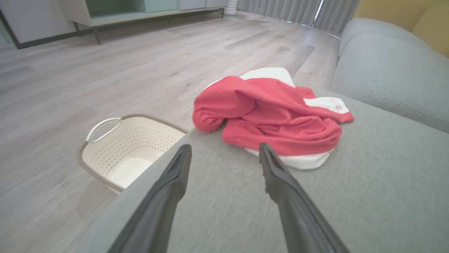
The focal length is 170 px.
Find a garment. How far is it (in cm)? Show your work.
Location: (267, 111)
Edges: (199, 94), (338, 140)
Size in the image = sqrt((338 - 199)**2 + (140 - 94)**2) = 146 px
Physical size ~ 18.1 cm
Distance = focal length * physical size / size in the image = 170 * 18.1 / 146 = 21.1 cm
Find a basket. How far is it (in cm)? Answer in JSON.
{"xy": [116, 156], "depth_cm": 57.7}
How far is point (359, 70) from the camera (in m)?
0.620
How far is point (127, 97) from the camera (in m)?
0.902
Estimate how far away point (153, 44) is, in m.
1.510
